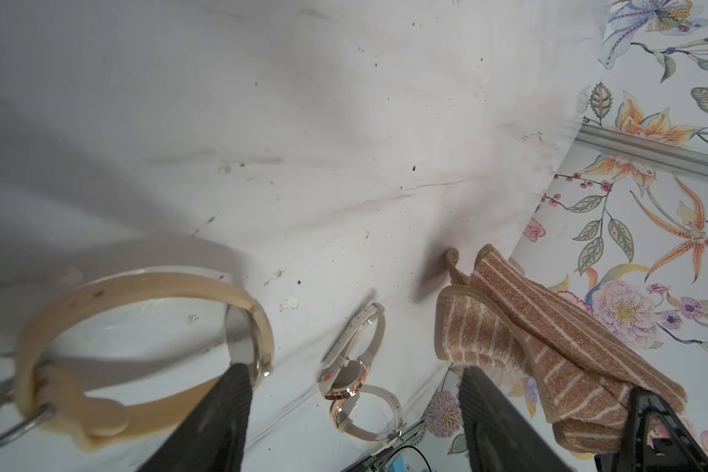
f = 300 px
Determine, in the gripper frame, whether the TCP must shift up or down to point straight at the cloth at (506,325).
down

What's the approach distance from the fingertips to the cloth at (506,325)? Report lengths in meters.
0.114

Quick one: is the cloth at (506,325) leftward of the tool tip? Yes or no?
No.

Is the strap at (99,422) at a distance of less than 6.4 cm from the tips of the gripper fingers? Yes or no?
No.

